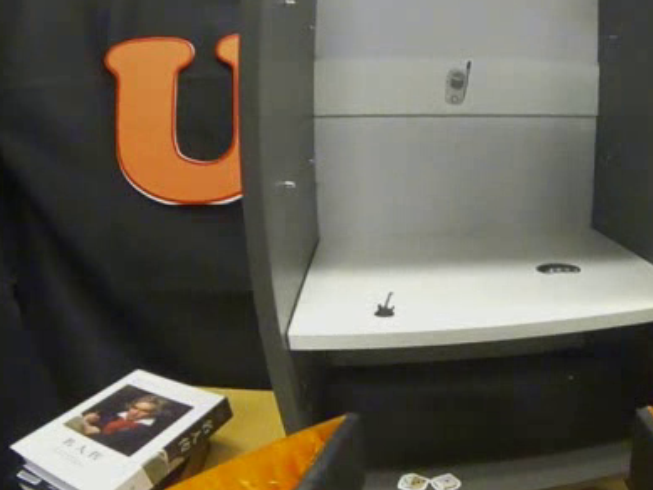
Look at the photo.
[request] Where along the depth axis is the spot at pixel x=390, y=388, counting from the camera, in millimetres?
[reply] Maybe 645 millimetres.
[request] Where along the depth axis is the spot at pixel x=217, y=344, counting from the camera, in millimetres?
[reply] Maybe 898 millimetres.
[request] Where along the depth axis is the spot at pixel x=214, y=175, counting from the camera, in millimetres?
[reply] Maybe 822 millimetres.
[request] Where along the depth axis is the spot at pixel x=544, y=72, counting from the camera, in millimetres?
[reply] Maybe 576 millimetres.
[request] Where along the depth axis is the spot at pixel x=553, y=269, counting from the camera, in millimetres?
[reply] Maybe 496 millimetres.
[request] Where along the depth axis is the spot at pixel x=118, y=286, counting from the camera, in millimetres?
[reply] Maybe 885 millimetres.
